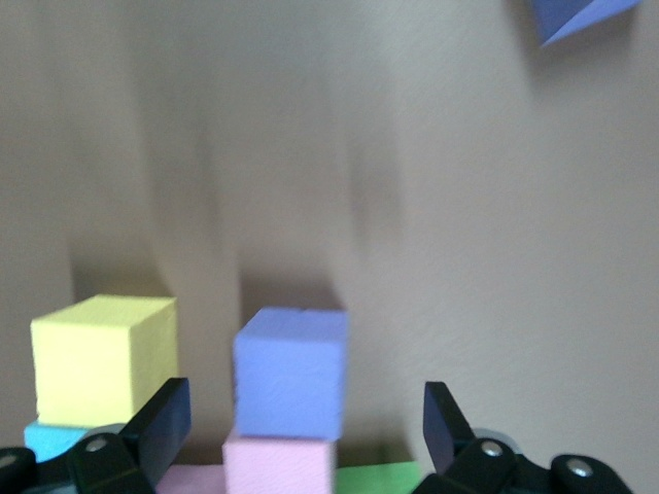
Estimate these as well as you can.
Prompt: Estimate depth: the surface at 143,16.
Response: About 255mm

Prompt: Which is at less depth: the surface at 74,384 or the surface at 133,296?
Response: The surface at 74,384

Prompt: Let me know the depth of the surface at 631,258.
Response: About 253mm

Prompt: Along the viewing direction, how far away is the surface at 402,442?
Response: About 281mm

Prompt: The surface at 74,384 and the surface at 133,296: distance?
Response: About 71mm

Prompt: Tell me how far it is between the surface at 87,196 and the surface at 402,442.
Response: About 279mm

